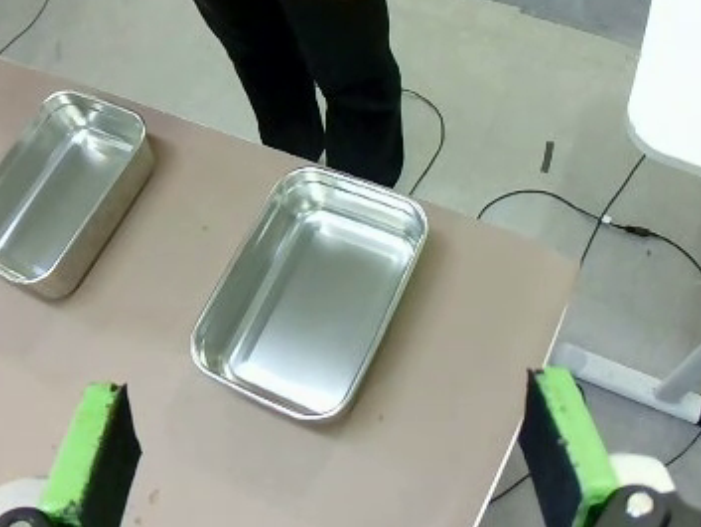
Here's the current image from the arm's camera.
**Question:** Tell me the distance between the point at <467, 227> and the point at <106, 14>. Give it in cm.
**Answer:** Looks like 186.0 centimeters.

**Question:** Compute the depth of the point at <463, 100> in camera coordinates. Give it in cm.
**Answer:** It's 175.0 centimeters away.

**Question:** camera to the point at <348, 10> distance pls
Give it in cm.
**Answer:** That's 101.4 centimeters.

